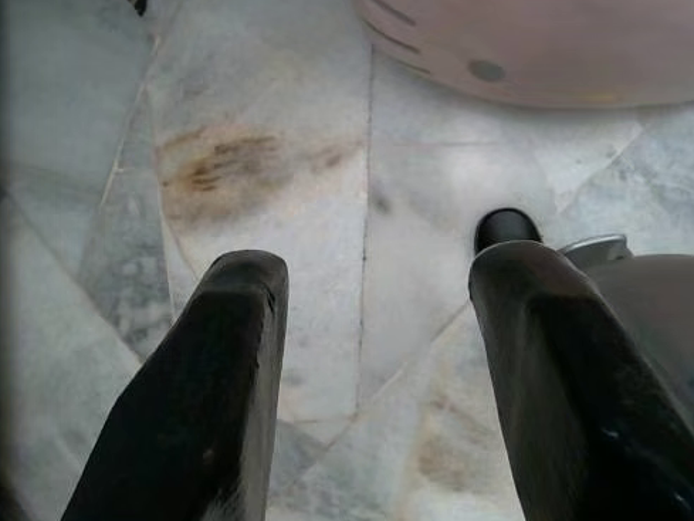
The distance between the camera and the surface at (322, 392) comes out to 657 millimeters.
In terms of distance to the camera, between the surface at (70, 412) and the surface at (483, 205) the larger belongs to the surface at (70, 412).
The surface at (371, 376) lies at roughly 644 millimeters from the camera.
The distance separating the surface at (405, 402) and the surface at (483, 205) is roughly 230 millimeters.
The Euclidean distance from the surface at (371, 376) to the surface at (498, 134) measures 294 millimeters.
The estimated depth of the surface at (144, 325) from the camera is 690 millimeters.
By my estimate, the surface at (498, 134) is 588 millimeters from the camera.
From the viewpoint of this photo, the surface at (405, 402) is 641 millimeters away.
